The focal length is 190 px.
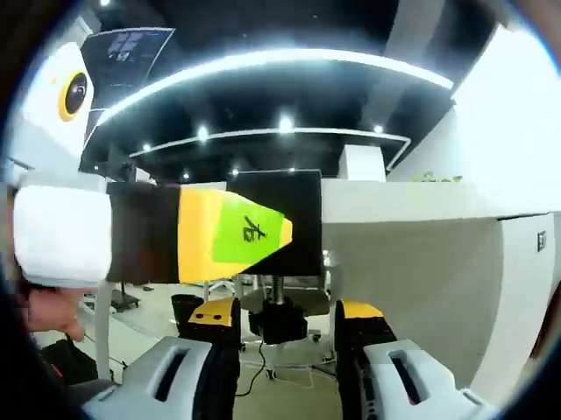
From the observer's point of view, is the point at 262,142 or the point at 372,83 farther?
the point at 262,142

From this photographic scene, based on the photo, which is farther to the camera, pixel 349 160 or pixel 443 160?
pixel 349 160

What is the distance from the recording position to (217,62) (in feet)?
4.800

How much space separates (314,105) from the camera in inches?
107.01

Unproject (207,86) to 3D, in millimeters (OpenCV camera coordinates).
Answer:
(-1272, -1933, 2177)

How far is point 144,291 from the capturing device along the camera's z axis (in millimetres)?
1603

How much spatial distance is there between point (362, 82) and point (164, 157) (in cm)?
454.8

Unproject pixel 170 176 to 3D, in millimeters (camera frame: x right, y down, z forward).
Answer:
(-3478, -1015, 4545)

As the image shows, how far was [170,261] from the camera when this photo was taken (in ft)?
0.125

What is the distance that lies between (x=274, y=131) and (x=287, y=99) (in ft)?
2.334

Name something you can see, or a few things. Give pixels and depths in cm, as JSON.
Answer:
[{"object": "white desk", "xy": [412, 205], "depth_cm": 8.8}, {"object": "black knob", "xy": [278, 327], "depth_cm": 9.6}, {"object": "black clamp fixture", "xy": [302, 211], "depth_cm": 8.8}]

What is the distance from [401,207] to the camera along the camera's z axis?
8.8 cm

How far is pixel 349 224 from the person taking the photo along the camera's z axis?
9.2 centimetres

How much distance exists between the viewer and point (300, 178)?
0.091 m

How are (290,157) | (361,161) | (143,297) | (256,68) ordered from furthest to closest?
(290,157), (361,161), (256,68), (143,297)

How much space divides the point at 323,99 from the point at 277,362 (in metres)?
3.268

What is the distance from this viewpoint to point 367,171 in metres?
3.138

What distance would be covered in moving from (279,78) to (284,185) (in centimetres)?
285.2
